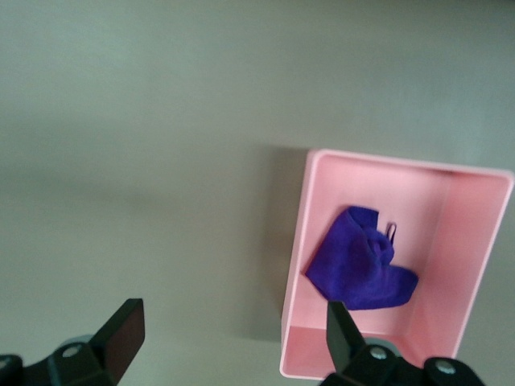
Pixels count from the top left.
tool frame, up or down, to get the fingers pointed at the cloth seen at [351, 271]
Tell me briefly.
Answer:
It's down in the gripper's frame.
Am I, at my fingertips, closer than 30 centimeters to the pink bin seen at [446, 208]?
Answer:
no
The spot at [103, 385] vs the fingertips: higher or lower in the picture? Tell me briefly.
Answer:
The spot at [103, 385] is lower in the picture.
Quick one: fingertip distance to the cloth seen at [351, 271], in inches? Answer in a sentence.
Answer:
The gap between the jaw tips and the cloth seen at [351, 271] is about 13.7 inches.
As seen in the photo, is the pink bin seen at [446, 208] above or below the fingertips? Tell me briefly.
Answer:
The pink bin seen at [446, 208] appears above the fingertips in the photo.
